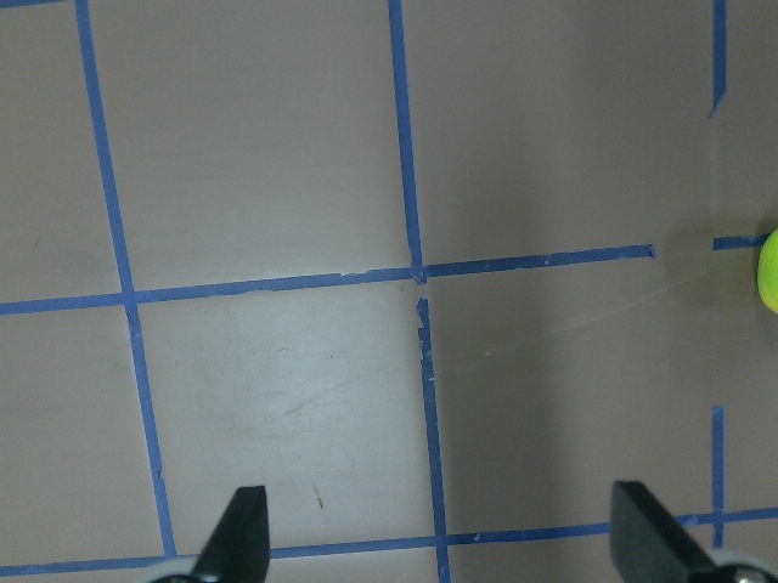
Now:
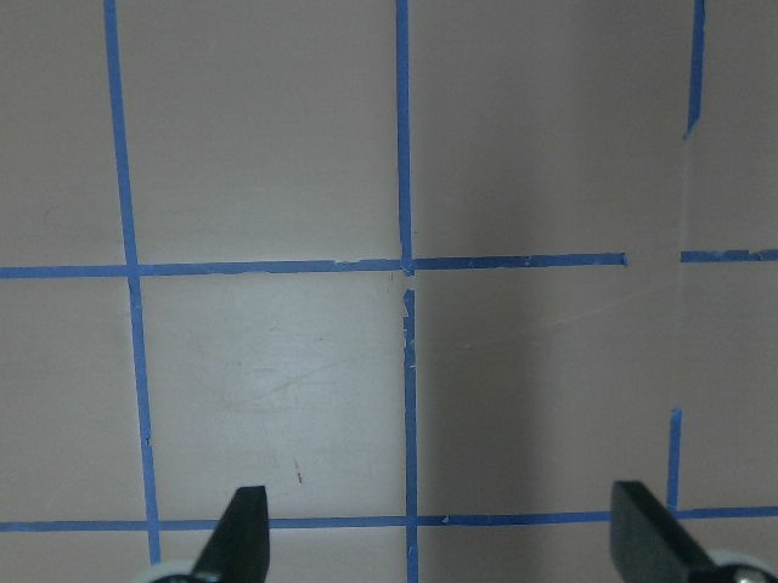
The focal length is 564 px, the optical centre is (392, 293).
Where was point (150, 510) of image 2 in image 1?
[167, 545]
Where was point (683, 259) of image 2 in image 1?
[716, 246]
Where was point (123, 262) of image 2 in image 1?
[118, 290]
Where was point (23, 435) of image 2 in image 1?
[31, 475]
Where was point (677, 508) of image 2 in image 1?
[724, 510]
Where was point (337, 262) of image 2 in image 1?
[343, 275]
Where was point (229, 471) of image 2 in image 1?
hidden
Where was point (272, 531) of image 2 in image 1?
[296, 559]
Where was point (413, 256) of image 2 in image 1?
[424, 263]
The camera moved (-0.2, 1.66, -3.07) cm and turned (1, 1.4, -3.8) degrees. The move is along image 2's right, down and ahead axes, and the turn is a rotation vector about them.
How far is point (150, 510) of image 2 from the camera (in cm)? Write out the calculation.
Same point in image 1: (167, 545)
Lens distortion: small
Without the rotation = (167, 545) rotated by (-1, -1.4, 3.8) degrees = (132, 543)
Parallax in y = 543 - 510 = 33 px
Pixels from centre = 543 - 293 = 250 px
Depth = (focal length * move down - pixels from centre * move ahead) / parallax = (564 * 1.66 - 250 * (-3.07)) / 33 = (936.24 - (-767.5)) / 33 = 1703.74 / 33 = 51.6 cm
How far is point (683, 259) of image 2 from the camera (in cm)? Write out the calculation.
Same point in image 1: (716, 246)
Lens distortion: small
Without the rotation = (716, 246) rotated by (-1, -1.4, 3.8) degrees = (700, 277)
Parallax in y = 277 - 259 = 18 px
Pixels from centre = 277 - 293 = -16 px
Depth = (focal length * move down - pixels from centre * move ahead) / parallax = (564 * 1.66 - (-16) * (-3.07)) / 18 = (936.24 - 49.12) / 18 = 887.12 / 18 = 49.3 cm
